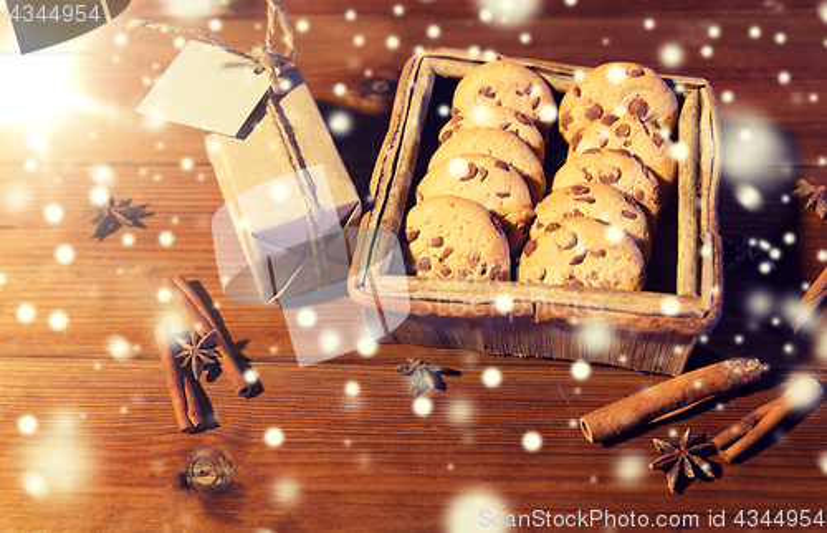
larger by longest dimension, the cinnamon stick @ column 669, row 398 vs the oat cookie @ column 583, row 257 ... the cinnamon stick
the paper gift tag @ column 207, row 90 distance from lens ... 46.6 centimeters
the paper gift tag @ column 207, row 90 breadth ... 5.1 centimeters
the star anise @ column 680, row 459 grip opening ... 2.9 centimeters
the star anise @ column 680, row 459 z-depth ... 39.9 centimeters
